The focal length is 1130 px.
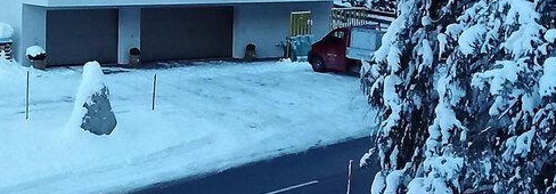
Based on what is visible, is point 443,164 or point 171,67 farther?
point 171,67

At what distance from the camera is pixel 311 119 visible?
28.9 m

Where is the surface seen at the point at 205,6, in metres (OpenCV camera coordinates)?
(-2.45, -3.06, 38.12)

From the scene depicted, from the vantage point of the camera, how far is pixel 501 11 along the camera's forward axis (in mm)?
9125

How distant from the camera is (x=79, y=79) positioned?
1283 inches

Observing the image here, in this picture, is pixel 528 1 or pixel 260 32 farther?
pixel 260 32

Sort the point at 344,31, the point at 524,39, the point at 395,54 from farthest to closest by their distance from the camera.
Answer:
the point at 344,31
the point at 395,54
the point at 524,39

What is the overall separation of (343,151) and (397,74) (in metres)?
14.8

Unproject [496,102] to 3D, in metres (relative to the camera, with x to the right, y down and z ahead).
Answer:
(1.71, 0.04, 8.96)

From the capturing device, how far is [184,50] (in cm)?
3846

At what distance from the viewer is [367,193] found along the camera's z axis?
21914mm

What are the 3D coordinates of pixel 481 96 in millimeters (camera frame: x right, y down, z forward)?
(1631, -6, 9177)

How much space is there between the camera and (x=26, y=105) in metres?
26.8

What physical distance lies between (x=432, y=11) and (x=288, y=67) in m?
26.3

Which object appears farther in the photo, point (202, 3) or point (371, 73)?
point (202, 3)

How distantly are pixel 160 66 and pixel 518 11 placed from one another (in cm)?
2779

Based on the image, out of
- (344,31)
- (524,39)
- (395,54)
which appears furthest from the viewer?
(344,31)

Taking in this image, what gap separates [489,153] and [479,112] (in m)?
0.38

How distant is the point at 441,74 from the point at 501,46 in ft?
4.40

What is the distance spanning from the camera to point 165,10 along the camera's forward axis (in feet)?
123

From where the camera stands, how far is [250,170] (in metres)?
23.8

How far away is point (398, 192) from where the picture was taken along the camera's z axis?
455 inches

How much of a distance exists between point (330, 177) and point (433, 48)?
12720mm
